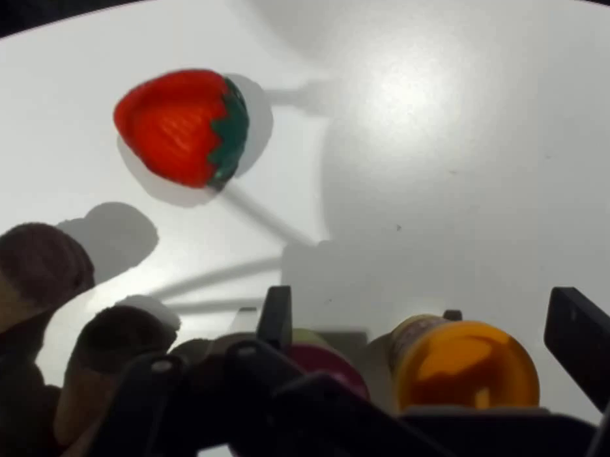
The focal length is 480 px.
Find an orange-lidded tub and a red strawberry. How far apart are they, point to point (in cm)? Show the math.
Orange-lidded tub: at (466, 367), depth ≈ 16.4 cm
Red strawberry: at (179, 127), depth ≈ 17.4 cm
Difference across the image ≈ 13.2 cm
Depth difference = 17.4 − 16.4 = 1.0 cm
Total distance = √(difference across the image² + depth difference²) = √(13.2² + 1.0²) = 13.2 cm
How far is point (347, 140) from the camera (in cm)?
21.4
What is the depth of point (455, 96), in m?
0.22
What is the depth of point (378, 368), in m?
0.22
